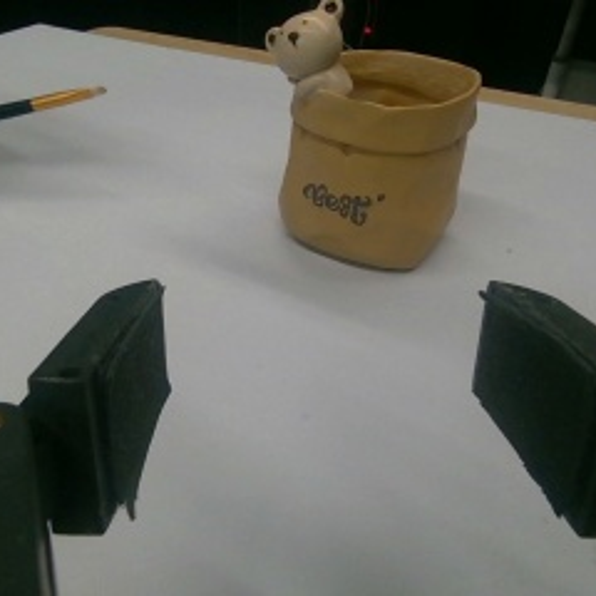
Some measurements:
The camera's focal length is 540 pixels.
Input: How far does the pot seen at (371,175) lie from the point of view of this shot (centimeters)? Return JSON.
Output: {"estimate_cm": 21.8}
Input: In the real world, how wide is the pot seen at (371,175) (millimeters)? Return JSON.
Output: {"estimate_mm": 71}
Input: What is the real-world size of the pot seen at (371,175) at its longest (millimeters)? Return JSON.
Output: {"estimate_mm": 100}
